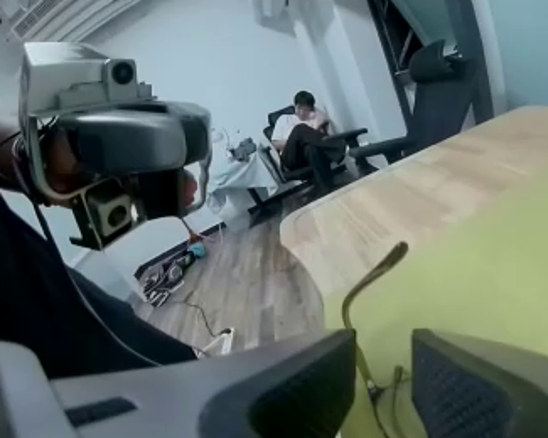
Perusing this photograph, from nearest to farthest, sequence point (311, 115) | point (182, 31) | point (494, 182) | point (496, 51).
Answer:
point (494, 182) < point (496, 51) < point (311, 115) < point (182, 31)

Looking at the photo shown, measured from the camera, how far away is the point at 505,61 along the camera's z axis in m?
0.718

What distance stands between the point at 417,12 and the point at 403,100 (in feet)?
2.297

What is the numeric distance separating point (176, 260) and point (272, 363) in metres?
2.853

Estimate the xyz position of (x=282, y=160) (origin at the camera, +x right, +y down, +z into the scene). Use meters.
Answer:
(0.060, -0.502, 2.228)

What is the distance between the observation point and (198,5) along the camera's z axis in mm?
2367

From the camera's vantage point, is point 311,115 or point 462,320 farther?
point 311,115

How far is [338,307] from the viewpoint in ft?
0.889

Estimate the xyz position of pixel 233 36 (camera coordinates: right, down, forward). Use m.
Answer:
(-0.561, -1.910, 2.481)

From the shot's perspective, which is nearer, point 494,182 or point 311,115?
point 494,182

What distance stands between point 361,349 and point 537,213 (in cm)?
26.1

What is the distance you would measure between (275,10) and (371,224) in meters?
2.798

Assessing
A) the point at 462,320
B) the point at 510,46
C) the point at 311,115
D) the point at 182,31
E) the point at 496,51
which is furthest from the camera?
the point at 182,31

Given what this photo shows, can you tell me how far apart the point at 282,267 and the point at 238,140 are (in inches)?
54.67

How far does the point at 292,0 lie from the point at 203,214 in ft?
7.943

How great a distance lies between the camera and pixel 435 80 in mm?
908

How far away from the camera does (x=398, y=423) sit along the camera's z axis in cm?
13.7

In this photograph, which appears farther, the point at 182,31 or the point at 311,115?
the point at 182,31

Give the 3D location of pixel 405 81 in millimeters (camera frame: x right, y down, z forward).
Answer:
(968, -1110, 1654)

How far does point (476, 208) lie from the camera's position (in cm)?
26.5

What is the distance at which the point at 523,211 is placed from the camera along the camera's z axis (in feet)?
0.681

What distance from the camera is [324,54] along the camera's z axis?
7.278 feet

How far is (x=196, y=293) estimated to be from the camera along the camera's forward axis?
2.144 meters
